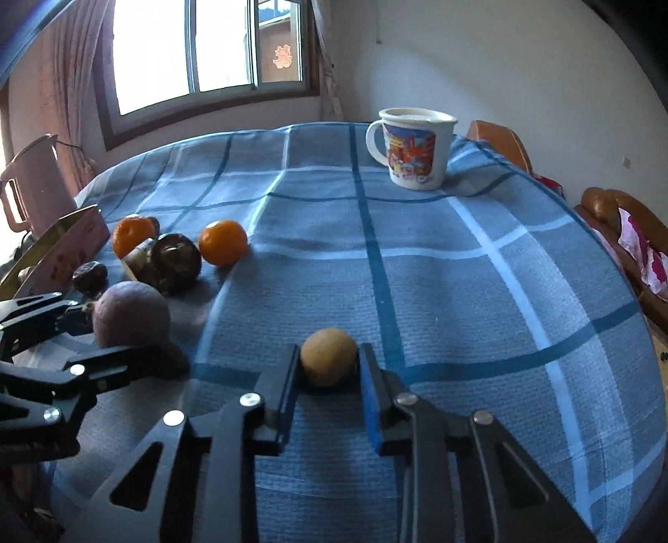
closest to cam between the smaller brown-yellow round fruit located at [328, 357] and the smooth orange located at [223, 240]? smaller brown-yellow round fruit
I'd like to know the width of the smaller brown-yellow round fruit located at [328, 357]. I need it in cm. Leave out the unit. 2.6
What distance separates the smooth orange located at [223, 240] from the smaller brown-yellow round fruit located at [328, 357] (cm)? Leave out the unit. 11.5
